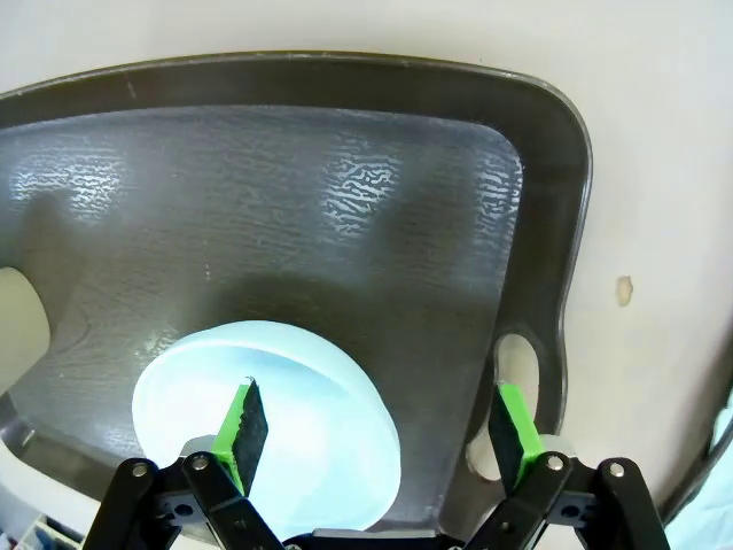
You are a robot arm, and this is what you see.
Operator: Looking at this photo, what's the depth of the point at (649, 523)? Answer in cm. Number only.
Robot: 6.7
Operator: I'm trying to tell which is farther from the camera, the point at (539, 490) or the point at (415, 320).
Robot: point at (415, 320)
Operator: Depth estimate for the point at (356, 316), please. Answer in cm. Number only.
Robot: 18.7
